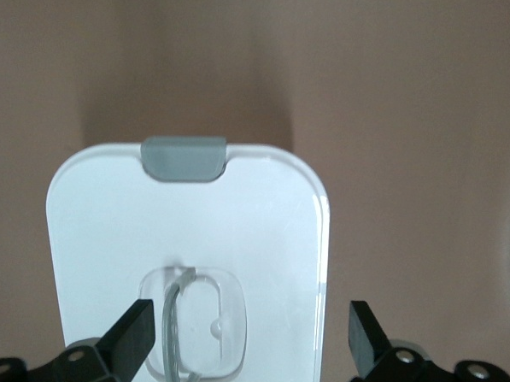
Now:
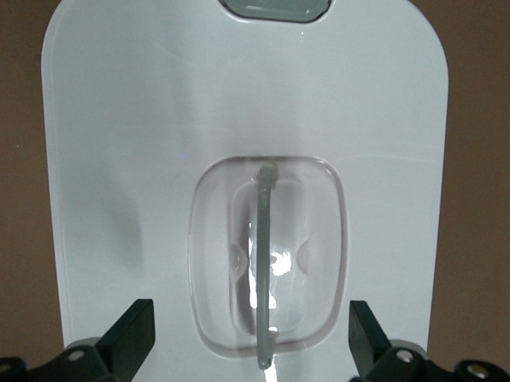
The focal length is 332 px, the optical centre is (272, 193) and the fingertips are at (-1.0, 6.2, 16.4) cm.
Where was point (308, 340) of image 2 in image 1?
[223, 379]
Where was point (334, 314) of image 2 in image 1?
[242, 365]
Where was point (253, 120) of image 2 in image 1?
[176, 244]
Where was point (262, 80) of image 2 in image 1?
[179, 220]
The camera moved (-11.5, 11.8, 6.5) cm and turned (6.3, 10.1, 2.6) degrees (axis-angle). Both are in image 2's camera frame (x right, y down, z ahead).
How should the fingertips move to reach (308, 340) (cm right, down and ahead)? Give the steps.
In image 1: (223, 379)
Lens distortion: small
Corrected for the turn = (223, 379) rotated by (-6.3, -10.1, -2.6) degrees = (165, 444)
Shift in x = 165 − 308 = -143 px
Pixels from centre = 165 − 272 = -107 px
Depth = (focal length × move right − pixels from centre × move ahead) ÷ shift = (332 × (-11.5) − (-107) × 6.5) ÷ (-143) = (-3818 − (-695.5)) ÷ (-143) = -3122.5 ÷ (-143) = 21.8 cm
Right of the camera = (x − centre x) × depth ÷ focal length = (308 − 272) × 21.8 ÷ 332 = 2.4 cm
Down from the camera = (y − centre y) × depth ÷ focal length = (340 − 193) × 21.8 ÷ 332 = 9.7 cm
From the fingertips = (right, down, depth) − fingertips = (2.4, 9.7, 21.8) − (-1.0, 6.2, 16.4) = (3.4, 3.5, 5.4) cm
Is that point where the fingertips would close? no
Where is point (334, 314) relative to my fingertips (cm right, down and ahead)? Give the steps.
In image 1: (242, 365)
Lens distortion: small
Corrected for the turn = (242, 365) rotated by (-6.3, -10.1, -2.6) degrees = (187, 424)
Shift in x = 187 − 334 = -147 px
Pixels from centre = 187 − 272 = -85 px
Depth = (focal length × move right − pixels from centre × move ahead) ÷ shift = (332 × (-11.5) − (-85) × 6.5) ÷ (-147) = (-3818 − (-552.5)) ÷ (-147) = -3265.5 ÷ (-147) = 22.2 cm
Right of the camera = (x − centre x) × depth ÷ focal length = (334 − 272) × 22.2 ÷ 332 = 4.1 cm
Down from the camera = (y − centre y) × depth ÷ focal length = (314 − 193) × 22.2 ÷ 332 = 8.1 cm
From the fingertips = (right, down, depth) − fingertips = (4.1, 8.1, 22.2) − (-1.0, 6.2, 16.4) = (5.1, 1.9, 5.8) cm
Is that point where the fingertips would close? no
